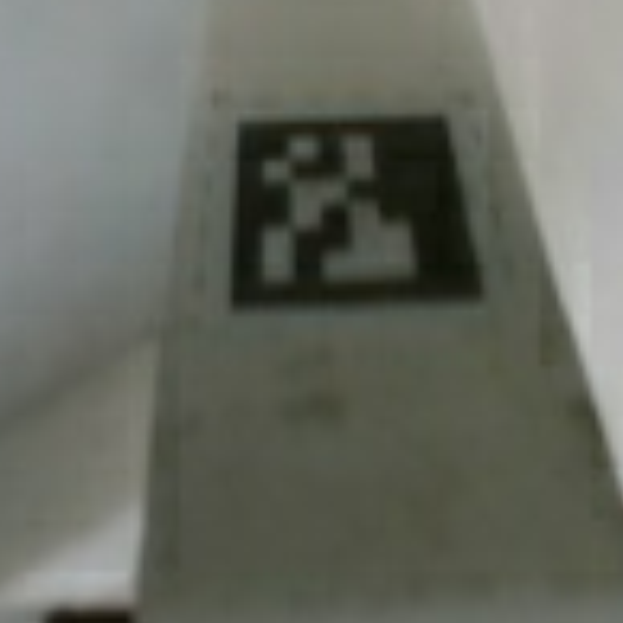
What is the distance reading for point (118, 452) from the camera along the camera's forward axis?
152mm

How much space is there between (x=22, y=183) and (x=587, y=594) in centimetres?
11.4

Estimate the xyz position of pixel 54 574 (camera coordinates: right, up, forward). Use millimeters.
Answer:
(-36, -21, 146)

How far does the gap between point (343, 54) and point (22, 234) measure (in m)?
0.079

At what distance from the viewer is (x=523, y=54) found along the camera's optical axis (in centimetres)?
12.7

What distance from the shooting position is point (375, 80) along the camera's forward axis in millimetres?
93

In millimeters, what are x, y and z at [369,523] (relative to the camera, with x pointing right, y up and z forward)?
(4, -7, 63)

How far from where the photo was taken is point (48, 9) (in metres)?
0.148

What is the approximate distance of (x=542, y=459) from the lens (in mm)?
66

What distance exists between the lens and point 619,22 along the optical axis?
127 mm

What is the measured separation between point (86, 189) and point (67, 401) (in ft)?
0.067

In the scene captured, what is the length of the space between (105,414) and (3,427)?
0.066ft

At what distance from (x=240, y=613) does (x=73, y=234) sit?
0.105 m

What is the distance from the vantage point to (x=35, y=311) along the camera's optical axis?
0.161m

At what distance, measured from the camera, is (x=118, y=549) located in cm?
14.4

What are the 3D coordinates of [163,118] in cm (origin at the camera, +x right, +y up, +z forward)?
(-2.3, 1.7, 15.4)

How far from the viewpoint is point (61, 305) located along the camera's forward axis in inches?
6.35
